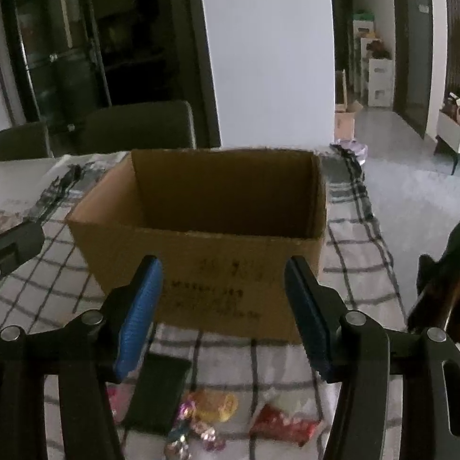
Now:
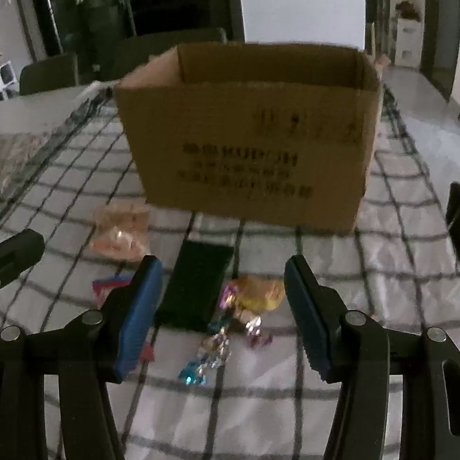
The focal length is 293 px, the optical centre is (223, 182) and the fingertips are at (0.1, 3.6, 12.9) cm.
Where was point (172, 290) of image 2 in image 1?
[137, 399]
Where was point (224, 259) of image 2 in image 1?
[183, 372]
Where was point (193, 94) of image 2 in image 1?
[137, 236]
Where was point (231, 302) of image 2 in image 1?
[188, 414]
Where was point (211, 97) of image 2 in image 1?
[153, 242]
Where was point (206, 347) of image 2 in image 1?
[168, 451]
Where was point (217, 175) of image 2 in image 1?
[170, 299]
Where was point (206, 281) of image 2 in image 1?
[166, 393]
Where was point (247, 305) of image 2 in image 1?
[203, 416]
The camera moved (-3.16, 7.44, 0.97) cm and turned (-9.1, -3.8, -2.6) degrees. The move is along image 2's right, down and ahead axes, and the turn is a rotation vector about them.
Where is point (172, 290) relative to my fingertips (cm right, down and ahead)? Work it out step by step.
Same point in image 1: (137, 399)
Lens distortion: too large to triangulate
Estimated depth ≈ 24.2 cm
Right of the camera ≈ -4.4 cm
Down from the camera ≈ 9.4 cm
From the fingertips = (right, down, depth) - fingertips = (-4.4, 9.4, 24.2) - (0.1, 3.6, 12.9) = (-4.5, 5.8, 11.3) cm
Between the fingers? no
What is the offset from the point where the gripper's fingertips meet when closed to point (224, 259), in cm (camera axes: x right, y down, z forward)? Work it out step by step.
Same point in image 1: (183, 372)
Lens distortion: too large to triangulate
Estimated depth ≈ 26.2 cm
Right of the camera = (x - centre x) · depth / focal length = (224 - 223) · 26.2 / 293 = 0.1 cm
Down from the camera = (y - centre y) · depth / focal length = (259 - 182) · 26.2 / 293 = 6.9 cm
From the fingertips = (right, down, depth) - fingertips = (0.1, 6.9, 26.2) - (0.1, 3.6, 12.9) = (0.0, 3.3, 13.3) cm
Between the fingers? no
